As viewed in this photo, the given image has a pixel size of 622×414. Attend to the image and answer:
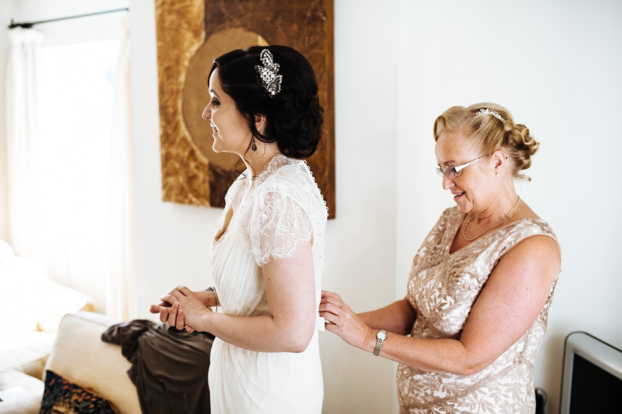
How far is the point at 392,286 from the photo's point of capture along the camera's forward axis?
189 centimetres

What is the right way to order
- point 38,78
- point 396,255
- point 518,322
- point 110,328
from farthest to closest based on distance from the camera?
point 38,78 > point 110,328 > point 396,255 > point 518,322

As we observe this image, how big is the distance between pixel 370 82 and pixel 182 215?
4.23 feet

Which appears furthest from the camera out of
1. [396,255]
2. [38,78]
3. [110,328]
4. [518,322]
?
[38,78]

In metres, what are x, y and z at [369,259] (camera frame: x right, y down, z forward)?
(0.24, 0.21, 1.94)

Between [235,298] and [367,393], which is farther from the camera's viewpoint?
[367,393]

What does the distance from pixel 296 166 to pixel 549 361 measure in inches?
57.5

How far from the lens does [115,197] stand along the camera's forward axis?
12.0 ft

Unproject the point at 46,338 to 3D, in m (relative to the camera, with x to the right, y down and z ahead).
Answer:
(-1.75, 0.87, 3.16)

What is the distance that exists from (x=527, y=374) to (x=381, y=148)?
36.8 inches

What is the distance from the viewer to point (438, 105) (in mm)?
1973

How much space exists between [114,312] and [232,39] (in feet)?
8.45

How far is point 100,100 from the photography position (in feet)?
13.3

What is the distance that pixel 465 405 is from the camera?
1284mm

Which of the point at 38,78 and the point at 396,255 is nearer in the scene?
the point at 396,255

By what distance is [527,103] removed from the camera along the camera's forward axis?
1.88 metres

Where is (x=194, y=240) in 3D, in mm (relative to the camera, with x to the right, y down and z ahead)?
(-618, 175, 2535)

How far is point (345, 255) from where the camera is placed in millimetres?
1999

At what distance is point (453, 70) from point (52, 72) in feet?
12.4

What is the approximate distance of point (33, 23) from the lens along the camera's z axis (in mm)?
4164

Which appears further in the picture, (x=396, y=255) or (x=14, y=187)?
(x=14, y=187)

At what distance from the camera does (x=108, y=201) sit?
161 inches

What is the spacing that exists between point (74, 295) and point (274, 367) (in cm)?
313
